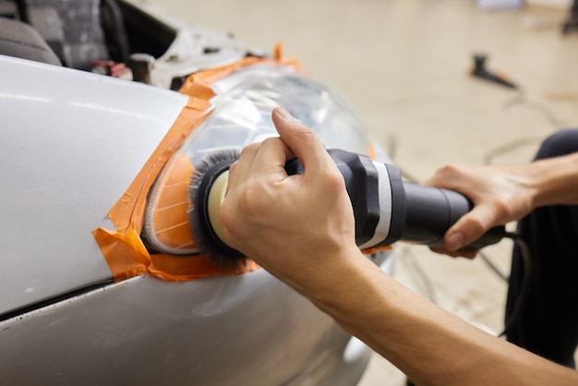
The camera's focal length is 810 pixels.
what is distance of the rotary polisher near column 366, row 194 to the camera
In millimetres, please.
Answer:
924 mm
